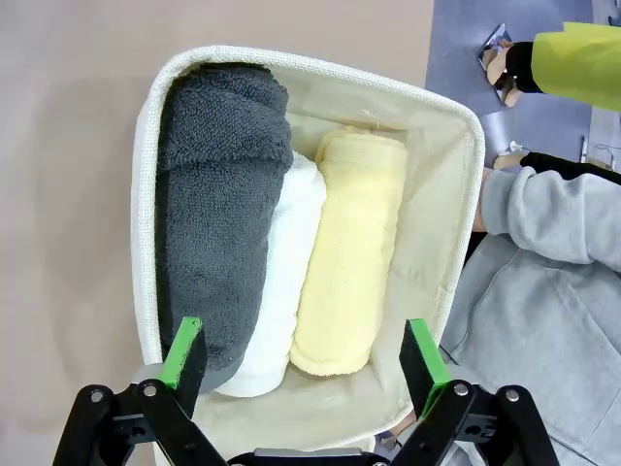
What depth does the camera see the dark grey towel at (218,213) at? The depth is 170 mm.
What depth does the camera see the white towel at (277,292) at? The depth is 259 mm.
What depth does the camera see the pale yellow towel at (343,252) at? The depth is 272 mm.
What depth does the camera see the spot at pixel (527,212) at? The depth is 363 mm.
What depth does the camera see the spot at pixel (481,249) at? The depth is 447 mm.
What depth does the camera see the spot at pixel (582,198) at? The depth is 313 mm.
